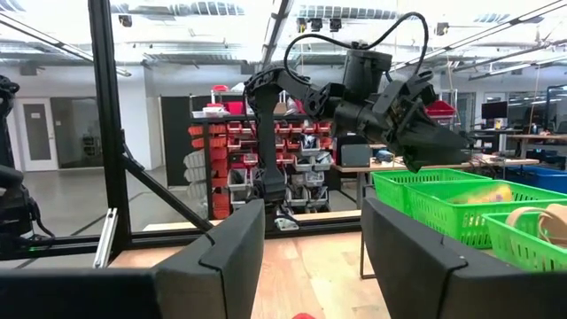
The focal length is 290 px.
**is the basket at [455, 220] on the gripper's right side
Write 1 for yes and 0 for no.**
1

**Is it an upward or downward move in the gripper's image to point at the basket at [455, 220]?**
down

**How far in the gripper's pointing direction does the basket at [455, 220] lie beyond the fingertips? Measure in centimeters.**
17.4 centimetres

